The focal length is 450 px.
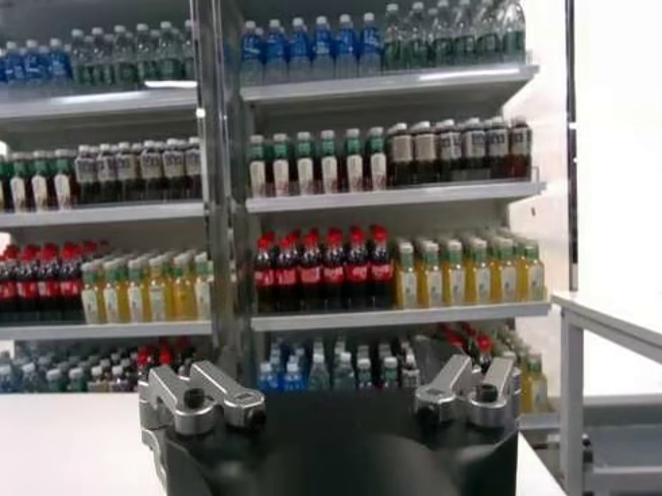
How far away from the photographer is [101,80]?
137.9cm

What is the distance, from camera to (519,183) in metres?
1.30

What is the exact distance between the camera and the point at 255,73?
1.36 meters

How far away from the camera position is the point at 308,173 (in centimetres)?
134.5

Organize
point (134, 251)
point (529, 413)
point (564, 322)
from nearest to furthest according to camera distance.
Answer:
point (564, 322), point (529, 413), point (134, 251)

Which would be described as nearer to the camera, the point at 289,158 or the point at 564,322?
the point at 564,322

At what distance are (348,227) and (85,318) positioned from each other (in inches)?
35.94

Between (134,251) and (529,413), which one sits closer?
(529,413)

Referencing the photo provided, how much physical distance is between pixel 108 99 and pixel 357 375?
1.12m

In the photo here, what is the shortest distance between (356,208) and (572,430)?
0.91 meters

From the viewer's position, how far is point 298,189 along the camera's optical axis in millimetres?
1366

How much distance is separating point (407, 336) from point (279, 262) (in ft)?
1.72

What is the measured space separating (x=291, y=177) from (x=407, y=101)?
0.48m

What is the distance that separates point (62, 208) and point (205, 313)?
0.56 meters

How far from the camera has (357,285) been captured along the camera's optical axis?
52.39 inches

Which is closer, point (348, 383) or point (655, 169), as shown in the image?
point (348, 383)

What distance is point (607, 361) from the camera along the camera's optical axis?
6.013ft

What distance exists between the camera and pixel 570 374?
3.675 feet

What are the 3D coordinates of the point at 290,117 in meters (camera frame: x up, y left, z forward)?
(0.455, 0.144, 1.567)

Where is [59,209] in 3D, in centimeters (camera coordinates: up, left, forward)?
(12.1, 85.6, 137.3)

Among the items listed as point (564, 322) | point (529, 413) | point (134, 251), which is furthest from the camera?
point (134, 251)

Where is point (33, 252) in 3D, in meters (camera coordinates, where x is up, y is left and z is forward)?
(-0.016, 0.999, 1.451)

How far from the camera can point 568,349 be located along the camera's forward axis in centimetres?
112.3
